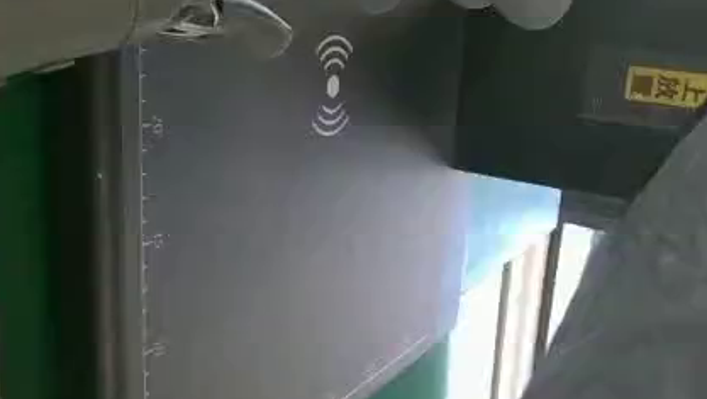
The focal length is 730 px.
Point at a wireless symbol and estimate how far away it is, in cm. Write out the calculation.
Pixel: (334, 48)
Edge pixels: (331, 136), (333, 36)
Size in the image = sqrt((333 - 331)^2 + (136 - 36)^2) = 100 px
Actual size ≈ 5.5 cm
Distance = focal length * actual size / size in the image = 730 * 5.5 / 100 = 40.1 cm
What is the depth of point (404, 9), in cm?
45.6
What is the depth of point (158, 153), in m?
0.29
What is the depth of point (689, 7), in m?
0.43
